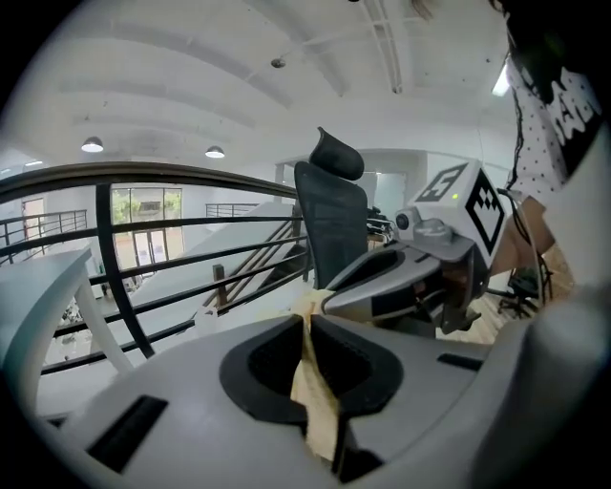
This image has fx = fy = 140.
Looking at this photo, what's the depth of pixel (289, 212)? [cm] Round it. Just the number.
357
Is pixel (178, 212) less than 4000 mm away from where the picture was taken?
no
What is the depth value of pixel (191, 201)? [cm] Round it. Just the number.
574
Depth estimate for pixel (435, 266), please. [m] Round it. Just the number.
0.08
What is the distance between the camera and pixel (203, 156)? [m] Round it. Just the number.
4.58
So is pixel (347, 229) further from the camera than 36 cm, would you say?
yes
